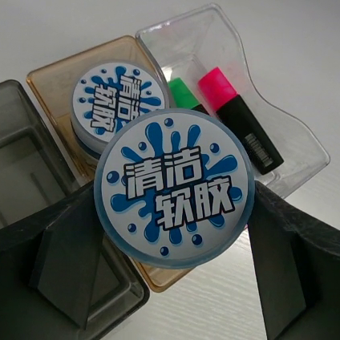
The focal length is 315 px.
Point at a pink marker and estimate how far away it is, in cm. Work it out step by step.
Location: (239, 115)
Endpoints: (204, 74), (275, 168)
Size in the image = sqrt((275 - 204)^2 + (168 - 74)^2) = 118 px
True size ≈ 10.5 cm
Distance from the camera = focal length * true size / size in the image = 315 * 10.5 / 118 = 28.0 cm
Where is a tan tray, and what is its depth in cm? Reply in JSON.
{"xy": [50, 84], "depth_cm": 20.1}
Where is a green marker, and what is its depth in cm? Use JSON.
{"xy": [186, 92], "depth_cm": 28.1}
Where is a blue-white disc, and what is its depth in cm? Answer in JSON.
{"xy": [171, 172], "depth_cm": 12.3}
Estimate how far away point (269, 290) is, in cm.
10.4
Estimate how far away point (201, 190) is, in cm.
12.1
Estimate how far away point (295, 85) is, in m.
0.339
